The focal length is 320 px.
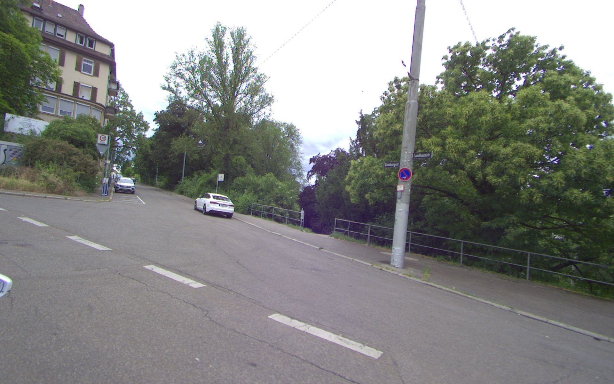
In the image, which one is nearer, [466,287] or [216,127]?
[466,287]

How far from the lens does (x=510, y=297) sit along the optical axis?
26.0 ft

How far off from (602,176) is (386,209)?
436 inches

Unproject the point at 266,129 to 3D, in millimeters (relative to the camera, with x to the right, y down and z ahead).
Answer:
(-5479, -8943, 41124)

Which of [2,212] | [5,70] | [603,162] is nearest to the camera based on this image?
[603,162]

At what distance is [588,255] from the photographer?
1113 centimetres

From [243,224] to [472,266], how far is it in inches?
459

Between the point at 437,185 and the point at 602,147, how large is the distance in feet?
21.2

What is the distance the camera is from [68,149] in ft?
70.2

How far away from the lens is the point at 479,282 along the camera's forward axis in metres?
9.22

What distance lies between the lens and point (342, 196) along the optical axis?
2083 cm

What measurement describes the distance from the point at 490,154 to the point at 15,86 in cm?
3692

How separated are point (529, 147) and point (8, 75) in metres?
34.4

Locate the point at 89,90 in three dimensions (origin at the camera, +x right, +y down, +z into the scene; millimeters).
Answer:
(-28408, -13785, 40907)

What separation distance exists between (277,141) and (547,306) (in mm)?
35549

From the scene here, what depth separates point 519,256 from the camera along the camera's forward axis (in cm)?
1237

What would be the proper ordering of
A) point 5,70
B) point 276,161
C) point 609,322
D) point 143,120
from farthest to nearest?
point 143,120
point 276,161
point 5,70
point 609,322

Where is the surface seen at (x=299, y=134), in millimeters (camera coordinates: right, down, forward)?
(-1586, -11466, 56592)

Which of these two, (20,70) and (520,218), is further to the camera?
(20,70)

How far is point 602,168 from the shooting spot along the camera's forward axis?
7932mm

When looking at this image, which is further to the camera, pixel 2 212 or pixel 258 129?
pixel 258 129

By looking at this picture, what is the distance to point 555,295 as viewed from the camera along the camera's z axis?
341 inches

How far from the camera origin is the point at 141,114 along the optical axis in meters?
64.2
